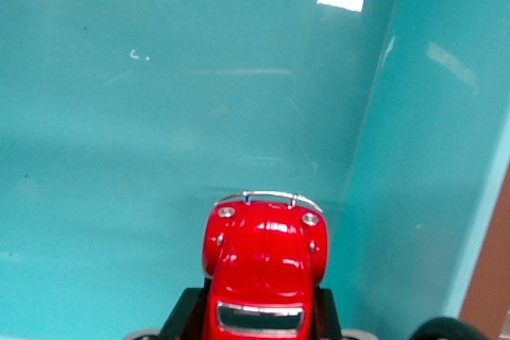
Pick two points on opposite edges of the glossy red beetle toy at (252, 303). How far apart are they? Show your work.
Actual size ≈ 3.2 cm
Endpoints: (208, 301), (311, 307)
Apparent size = sqrt((311 - 208)^2 + (307 - 301)^2) = 103 px
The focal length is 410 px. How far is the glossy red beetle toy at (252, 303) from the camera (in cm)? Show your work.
Distance from the camera = focal length * actual size / apparent size = 410 * 3.2 / 103 = 12.7 cm
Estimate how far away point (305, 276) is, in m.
0.134
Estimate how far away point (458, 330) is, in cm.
9.9
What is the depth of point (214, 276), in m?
0.133
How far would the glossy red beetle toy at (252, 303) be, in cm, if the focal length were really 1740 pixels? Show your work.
Distance from the camera = focal length * actual size / apparent size = 1740 * 3.2 / 103 = 54.1 cm
